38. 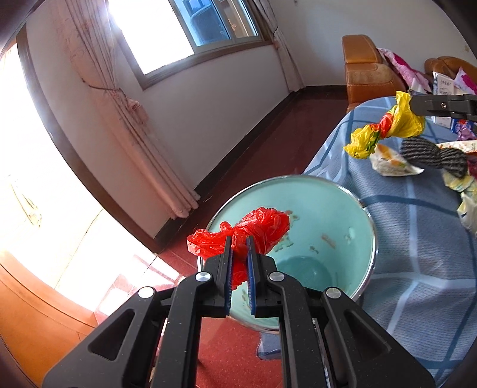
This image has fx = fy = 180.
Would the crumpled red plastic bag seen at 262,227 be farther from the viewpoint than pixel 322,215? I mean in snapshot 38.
no
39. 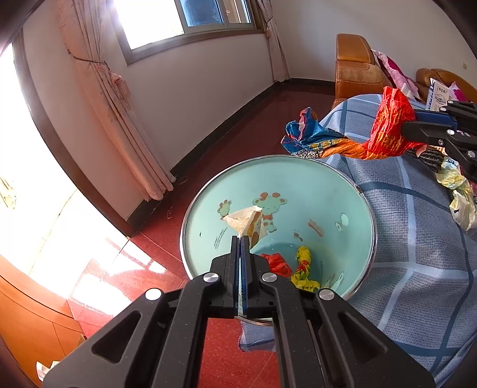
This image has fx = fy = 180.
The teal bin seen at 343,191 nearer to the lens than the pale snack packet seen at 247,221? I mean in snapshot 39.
no
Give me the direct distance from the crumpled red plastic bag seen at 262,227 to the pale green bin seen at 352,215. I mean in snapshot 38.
15cm
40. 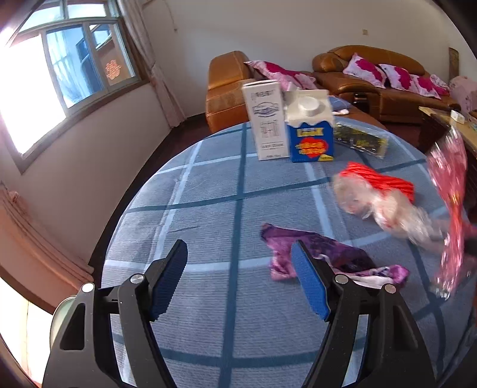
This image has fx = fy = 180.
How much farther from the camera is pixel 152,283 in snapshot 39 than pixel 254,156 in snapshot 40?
47cm
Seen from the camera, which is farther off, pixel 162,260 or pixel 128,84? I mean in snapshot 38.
pixel 162,260
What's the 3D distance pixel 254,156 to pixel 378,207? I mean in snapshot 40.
23cm
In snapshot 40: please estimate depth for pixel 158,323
14cm
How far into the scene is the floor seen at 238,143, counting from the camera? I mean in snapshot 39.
144cm
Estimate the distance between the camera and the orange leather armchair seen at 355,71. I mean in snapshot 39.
77cm
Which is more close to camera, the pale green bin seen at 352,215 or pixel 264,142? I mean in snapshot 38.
the pale green bin seen at 352,215
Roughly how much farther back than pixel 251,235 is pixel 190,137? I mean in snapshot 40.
195cm
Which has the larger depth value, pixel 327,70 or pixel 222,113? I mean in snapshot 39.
pixel 327,70
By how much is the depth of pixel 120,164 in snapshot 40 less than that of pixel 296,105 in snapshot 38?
73cm
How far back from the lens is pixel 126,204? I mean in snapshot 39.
92cm
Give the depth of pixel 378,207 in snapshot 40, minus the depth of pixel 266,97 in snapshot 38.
-162cm
